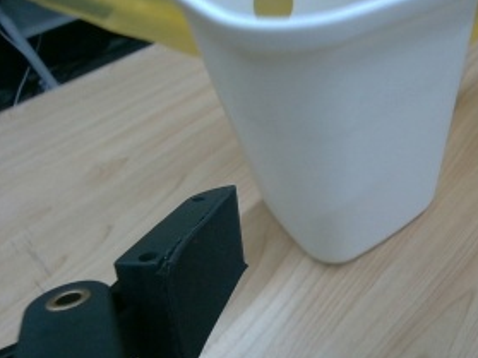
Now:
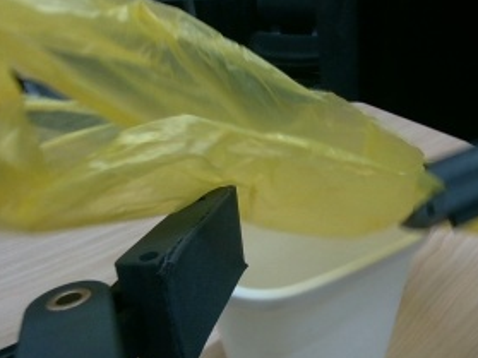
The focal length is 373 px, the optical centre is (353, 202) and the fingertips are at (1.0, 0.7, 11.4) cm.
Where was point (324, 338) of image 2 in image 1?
[379, 129]
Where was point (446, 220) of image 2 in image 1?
out of view
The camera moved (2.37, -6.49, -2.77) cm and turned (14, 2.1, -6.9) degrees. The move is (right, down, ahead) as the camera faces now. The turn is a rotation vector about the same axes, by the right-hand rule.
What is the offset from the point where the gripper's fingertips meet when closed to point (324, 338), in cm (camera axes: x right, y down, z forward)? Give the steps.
Same point in image 1: (379, 129)
Lens distortion: small
Corrected for the turn = (379, 129) rotated by (-14, -2.1, 6.9) degrees = (368, 224)
Parallax in y = 224 - 338 = -114 px
Pixels from centre = 224 - 202 = 22 px
Depth = (focal length * move down - pixels from centre * move ahead) / parallax = (373 * (-6.49) - 22 * (-2.77)) / (-114) = (-2420.77 - (-60.94)) / (-114) = -2359.83 / (-114) = 20.7 cm
Right of the camera = (x - centre x) * depth / focal length = (324 - 353) * 20.7 / 373 = -1.6 cm
Down from the camera = (y - centre y) * depth / focal length = (338 - 202) * 20.7 / 373 = 7.5 cm
From the fingertips = (right, down, depth) - fingertips = (-1.6, 7.5, 20.7) - (1.0, 0.7, 11.4) = (-2.6, 6.8, 9.3) cm
Between the fingers? no
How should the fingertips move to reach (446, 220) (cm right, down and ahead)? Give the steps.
Same point in image 1: out of view, so can't triangulate
Estimated depth: about 13.9 cm
Right of the camera = (x - centre x) * depth / focal length = (446 - 353) * 13.9 / 373 = 3.5 cm
Down from the camera = (y - centre y) * depth / focal length = (220 - 202) * 13.9 / 373 = 0.7 cm
From the fingertips = (right, down, depth) - fingertips = (3.5, 0.7, 13.9) - (1.0, 0.7, 11.4) = (2.5, 0.0, 2.5) cm
Between the fingers? no
